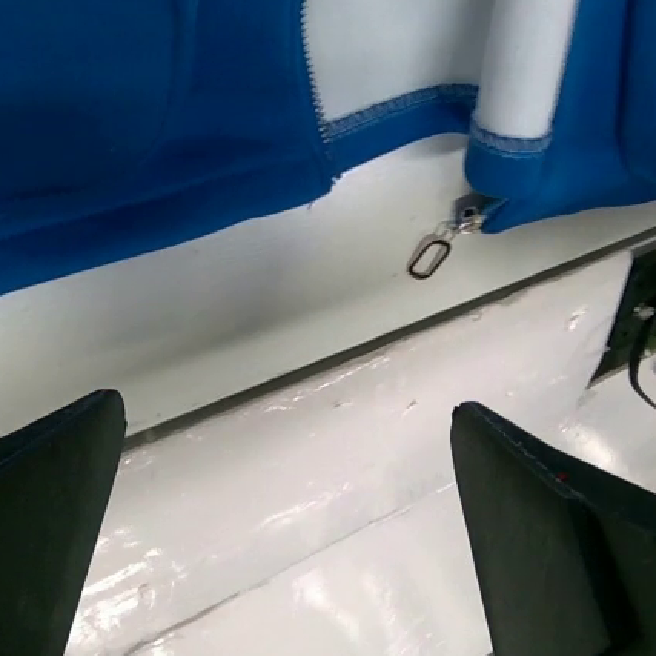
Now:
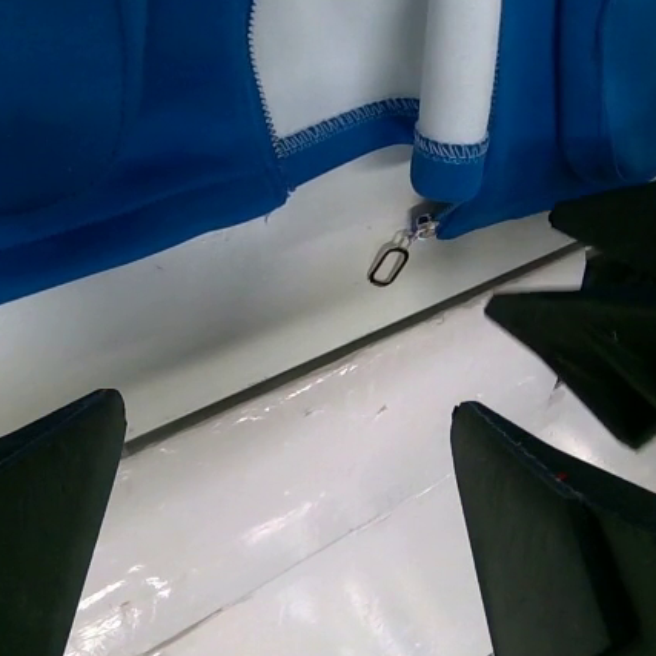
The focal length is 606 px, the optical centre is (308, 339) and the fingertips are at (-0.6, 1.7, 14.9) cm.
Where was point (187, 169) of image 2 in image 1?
[231, 152]
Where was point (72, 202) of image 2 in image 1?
[112, 183]
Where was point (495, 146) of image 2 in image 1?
[556, 141]
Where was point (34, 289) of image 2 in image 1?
[67, 271]
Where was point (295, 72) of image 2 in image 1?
[348, 54]
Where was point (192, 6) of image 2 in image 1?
out of view
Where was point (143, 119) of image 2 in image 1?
[187, 99]
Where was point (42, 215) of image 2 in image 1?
[79, 196]
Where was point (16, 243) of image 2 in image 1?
[51, 223]
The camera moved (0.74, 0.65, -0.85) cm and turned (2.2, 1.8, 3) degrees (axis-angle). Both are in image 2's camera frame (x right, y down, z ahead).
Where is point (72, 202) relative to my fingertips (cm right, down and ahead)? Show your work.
Match in image 1: (112, 183)
Lens distortion: small, but there's too little parallax to triangulate reliably
Estimated depth ≈ 18.9 cm
Right of the camera = (x - centre x) × depth / focal length = (72 - 308) × 18.9 / 606 = -7.4 cm
Down from the camera = (y - centre y) × depth / focal length = (202 - 339) × 18.9 / 606 = -4.3 cm
From the fingertips = (right, down, depth) - fingertips = (-7.4, -4.3, 18.9) - (-0.6, 1.7, 14.9) = (-6.8, -6.0, 4.0) cm
Between the fingers? no
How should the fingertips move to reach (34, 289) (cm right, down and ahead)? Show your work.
Match in image 1: (67, 271)
Lens distortion: small
Without the rotation = (67, 271) rotated by (-2.2, -1.8, -3) degrees = (43, 307)
Parallax in y = 307 - 289 = 18 px
Pixels from centre = 307 - 339 = -32 px
Depth = (focal length × move down - pixels from centre × move ahead) / parallax = (606 × 0.65 - (-32) × (-0.85)) / 18 = (393.9 - 27.2) / 18 = 366.7 / 18 = 20.4 cm
Right of the camera = (x - centre x) × depth / focal length = (34 - 308) × 20.4 / 606 = -9.2 cm
Down from the camera = (y - centre y) × depth / focal length = (289 - 339) × 20.4 / 606 = -1.7 cm
From the fingertips = (right, down, depth) - fingertips = (-9.2, -1.7, 20.4) - (-0.6, 1.7, 14.9) = (-8.6, -3.4, 5.5) cm
Between the fingers? no
